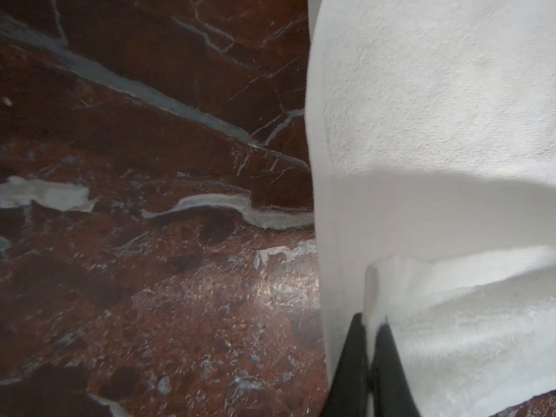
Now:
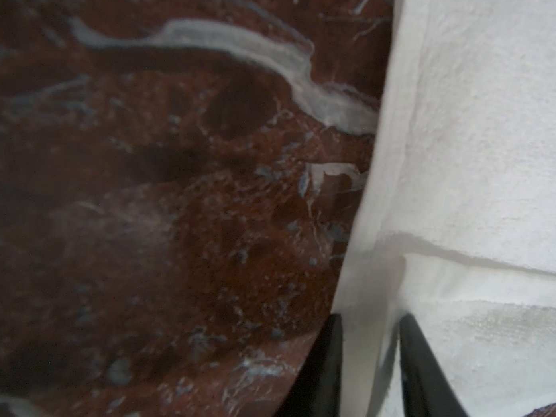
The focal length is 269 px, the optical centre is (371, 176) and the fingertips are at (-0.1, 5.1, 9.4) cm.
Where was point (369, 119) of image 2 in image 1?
[290, 218]
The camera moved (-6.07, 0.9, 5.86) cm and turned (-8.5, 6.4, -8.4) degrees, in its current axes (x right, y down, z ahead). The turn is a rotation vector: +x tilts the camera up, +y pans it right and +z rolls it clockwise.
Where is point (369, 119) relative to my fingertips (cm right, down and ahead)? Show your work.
Match in image 1: (290, 218)
Lens distortion: small
Without the rotation = (290, 218) rotated by (8.5, -6.4, 8.4) degrees = (254, 164)
Parallax in x = 254 − 369 = -115 px
Pixels from centre = 254 − 371 = -117 px
Depth = (focal length × move right − pixels from centre × move ahead) / parallax = (269 × (-6.07) − (-117) × 5.86) / (-115) = (-1632.83 − (-685.62)) / (-115) = -947.21 / (-115) = 8.2 cm
Right of the camera = (x − centre x) × depth / focal length = (369 − 371) × 8.2 / 269 = -0.1 cm
Down from the camera = (y − centre y) × depth / focal length = (119 − 176) × 8.2 / 269 = -1.7 cm
From the fingertips = (right, down, depth) − fingertips = (-0.1, -1.7, 8.2) − (-0.1, 5.1, 9.4) = (0.0, -6.8, -1.2) cm
Between the fingers? no
